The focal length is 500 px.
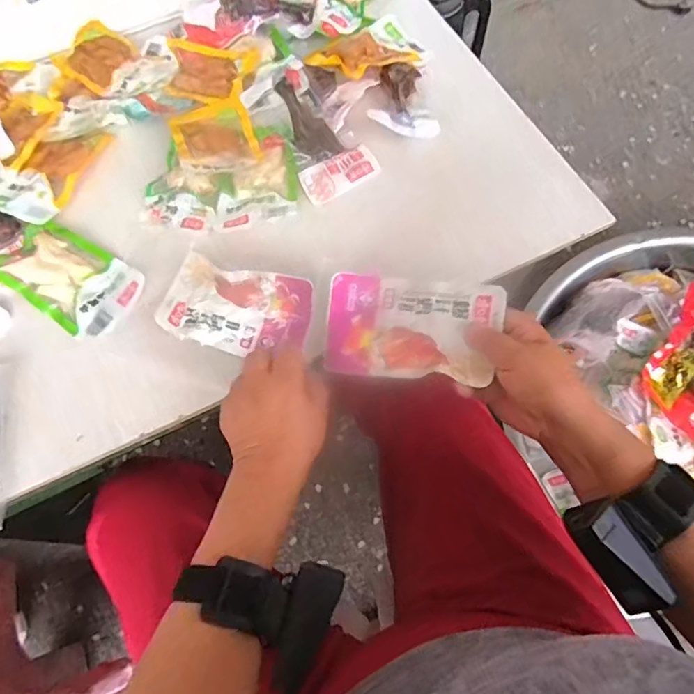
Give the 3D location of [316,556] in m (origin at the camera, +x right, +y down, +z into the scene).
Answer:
(-0.049, 0.337, 0.808)

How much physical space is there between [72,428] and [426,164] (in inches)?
16.45

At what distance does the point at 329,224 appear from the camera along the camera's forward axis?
0.50 m

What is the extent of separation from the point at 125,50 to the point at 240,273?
0.34m

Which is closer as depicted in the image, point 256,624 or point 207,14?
point 256,624

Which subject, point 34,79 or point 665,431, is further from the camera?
point 665,431

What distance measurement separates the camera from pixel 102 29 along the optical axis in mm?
588

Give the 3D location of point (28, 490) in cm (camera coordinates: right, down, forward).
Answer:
(-25.4, 11.4, 40.1)

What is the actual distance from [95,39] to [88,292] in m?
0.33

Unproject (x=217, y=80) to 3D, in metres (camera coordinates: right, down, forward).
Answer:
(-0.144, -0.298, 0.561)

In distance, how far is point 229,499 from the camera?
32.7 centimetres

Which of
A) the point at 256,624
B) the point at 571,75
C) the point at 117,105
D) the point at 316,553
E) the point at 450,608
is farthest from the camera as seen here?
the point at 571,75

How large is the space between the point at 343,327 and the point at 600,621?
0.982 ft

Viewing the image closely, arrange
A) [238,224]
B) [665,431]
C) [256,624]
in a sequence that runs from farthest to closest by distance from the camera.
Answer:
1. [665,431]
2. [238,224]
3. [256,624]

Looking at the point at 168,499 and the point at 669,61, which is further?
the point at 669,61

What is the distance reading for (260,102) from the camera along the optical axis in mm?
543

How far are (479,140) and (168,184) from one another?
1.073 ft

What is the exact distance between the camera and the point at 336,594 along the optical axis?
0.33 metres

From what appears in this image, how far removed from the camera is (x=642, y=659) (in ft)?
0.73

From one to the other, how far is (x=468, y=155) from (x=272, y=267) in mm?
243

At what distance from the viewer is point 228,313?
44.5cm

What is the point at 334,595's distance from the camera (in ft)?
1.09

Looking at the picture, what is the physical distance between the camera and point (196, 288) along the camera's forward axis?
1.509 feet
